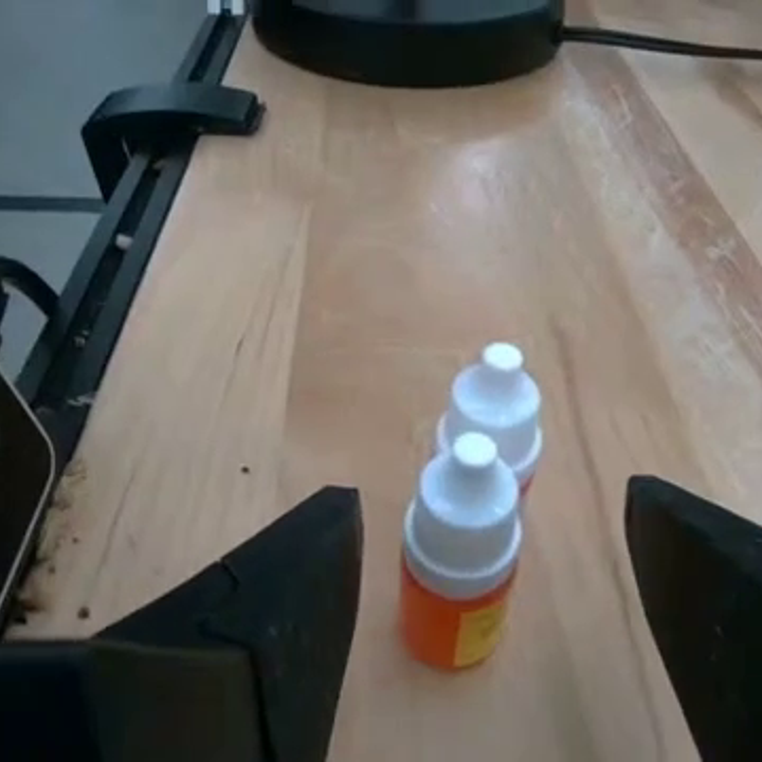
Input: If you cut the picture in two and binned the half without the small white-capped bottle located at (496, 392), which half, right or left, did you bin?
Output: Left.
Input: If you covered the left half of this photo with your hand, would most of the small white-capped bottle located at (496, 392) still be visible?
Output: Yes.
